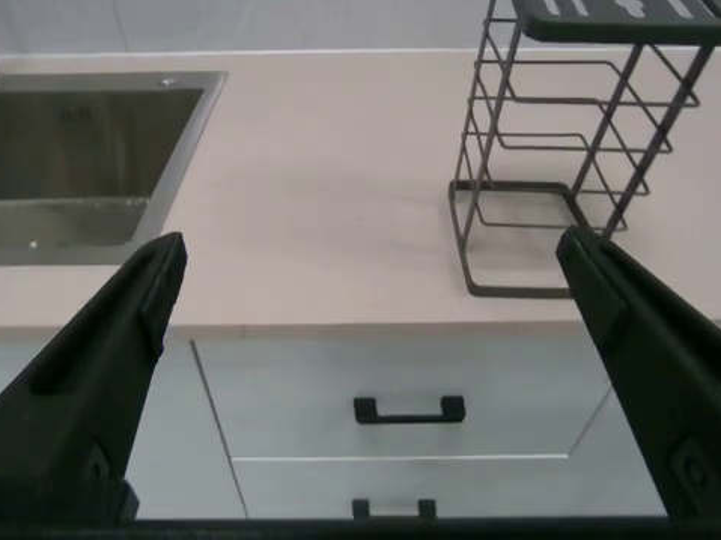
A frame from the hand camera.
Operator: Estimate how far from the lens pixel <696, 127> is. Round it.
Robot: 24 inches
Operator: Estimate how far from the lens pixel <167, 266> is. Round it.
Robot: 4 inches
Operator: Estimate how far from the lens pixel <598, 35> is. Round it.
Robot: 10 inches
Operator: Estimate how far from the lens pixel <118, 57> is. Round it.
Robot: 29 inches
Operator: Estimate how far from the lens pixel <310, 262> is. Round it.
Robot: 16 inches
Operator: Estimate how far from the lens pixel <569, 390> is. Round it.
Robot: 18 inches
